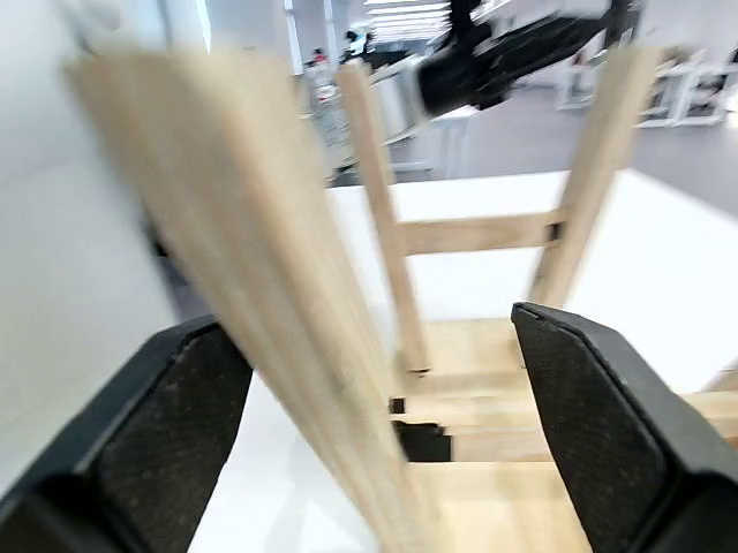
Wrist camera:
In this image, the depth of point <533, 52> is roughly 25 centimeters.
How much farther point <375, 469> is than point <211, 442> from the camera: 3 centimeters.
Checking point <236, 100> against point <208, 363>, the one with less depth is point <236, 100>.
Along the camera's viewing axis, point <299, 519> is 23 centimeters out.
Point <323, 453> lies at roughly 9 centimeters from the camera.
